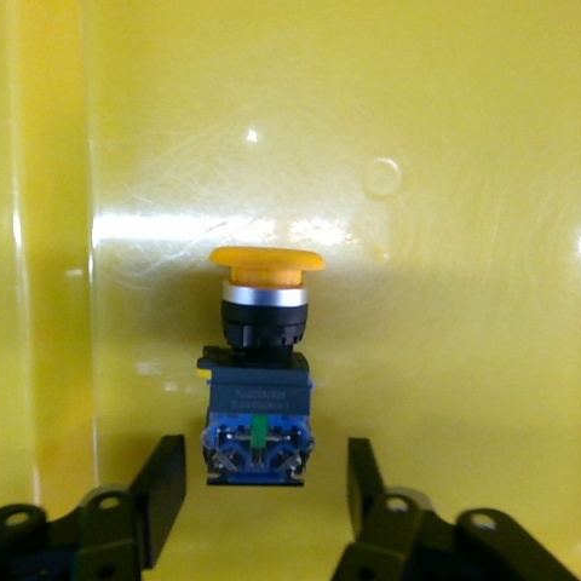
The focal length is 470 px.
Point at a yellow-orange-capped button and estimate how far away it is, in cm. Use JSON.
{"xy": [257, 266], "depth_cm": 15.2}
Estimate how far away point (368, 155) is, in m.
0.178
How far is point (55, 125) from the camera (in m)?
0.155
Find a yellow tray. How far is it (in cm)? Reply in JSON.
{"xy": [448, 148], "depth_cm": 18.2}
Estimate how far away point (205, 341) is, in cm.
17.6
